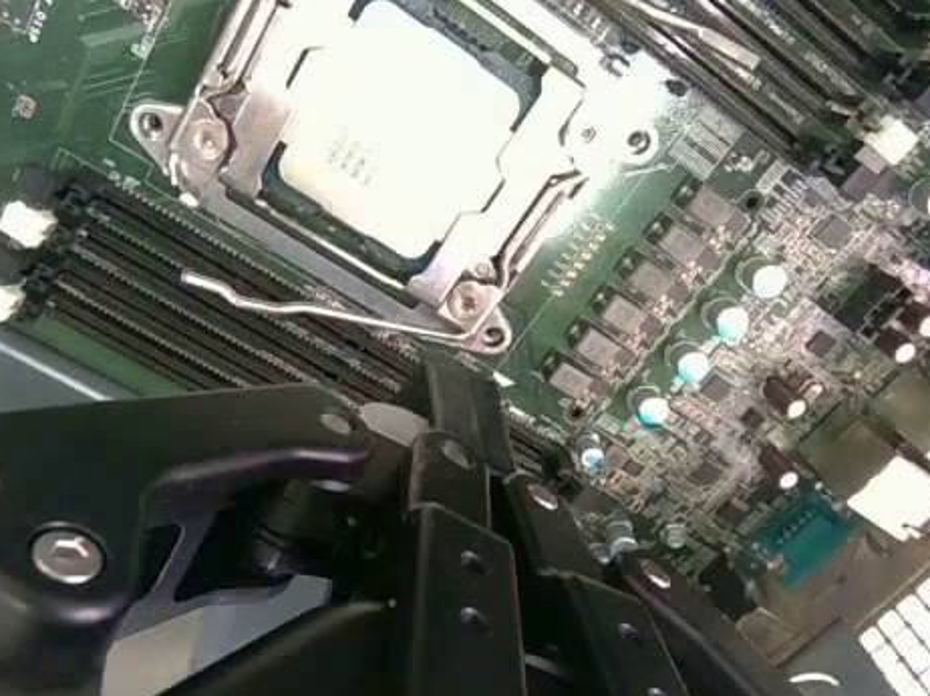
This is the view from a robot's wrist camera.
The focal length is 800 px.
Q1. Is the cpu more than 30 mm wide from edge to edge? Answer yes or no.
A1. Yes

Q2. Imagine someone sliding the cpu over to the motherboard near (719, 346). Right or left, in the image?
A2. Right

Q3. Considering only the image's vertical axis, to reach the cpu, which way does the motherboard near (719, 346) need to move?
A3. Up

